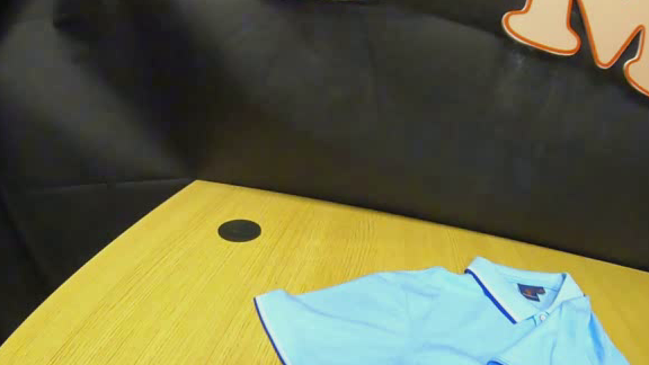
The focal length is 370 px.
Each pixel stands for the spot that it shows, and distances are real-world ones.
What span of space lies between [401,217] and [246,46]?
35.7 centimetres

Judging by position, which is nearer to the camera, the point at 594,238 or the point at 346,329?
the point at 346,329

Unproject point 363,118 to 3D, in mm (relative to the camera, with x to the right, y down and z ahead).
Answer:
(49, -97, 471)

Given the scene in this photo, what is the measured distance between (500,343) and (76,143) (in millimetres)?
657

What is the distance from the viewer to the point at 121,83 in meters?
0.478

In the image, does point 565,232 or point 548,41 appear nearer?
point 548,41

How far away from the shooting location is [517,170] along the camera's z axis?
1.498 feet

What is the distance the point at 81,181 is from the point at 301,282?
43.2 centimetres

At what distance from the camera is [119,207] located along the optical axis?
538 mm

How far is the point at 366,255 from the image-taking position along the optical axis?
41.4 centimetres

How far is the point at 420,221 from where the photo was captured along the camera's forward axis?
20.54 inches

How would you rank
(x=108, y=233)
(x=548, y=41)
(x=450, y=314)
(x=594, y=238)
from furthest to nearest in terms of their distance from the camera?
1. (x=108, y=233)
2. (x=594, y=238)
3. (x=548, y=41)
4. (x=450, y=314)

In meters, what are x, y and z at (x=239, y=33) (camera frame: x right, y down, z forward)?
(-0.117, -0.234, 0.443)

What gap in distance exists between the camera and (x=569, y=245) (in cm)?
48.2

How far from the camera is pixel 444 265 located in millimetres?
410

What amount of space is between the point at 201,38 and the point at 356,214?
14.54 inches

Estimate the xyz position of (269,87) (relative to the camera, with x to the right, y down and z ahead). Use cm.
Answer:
(-7.5, -14.9, 47.2)

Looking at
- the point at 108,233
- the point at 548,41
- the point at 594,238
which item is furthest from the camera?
the point at 108,233

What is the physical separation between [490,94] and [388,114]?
13.8 centimetres

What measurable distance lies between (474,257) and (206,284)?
336 millimetres

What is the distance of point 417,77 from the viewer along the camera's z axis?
43.6cm

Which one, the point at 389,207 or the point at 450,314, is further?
the point at 389,207

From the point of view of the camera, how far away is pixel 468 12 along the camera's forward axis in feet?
1.268
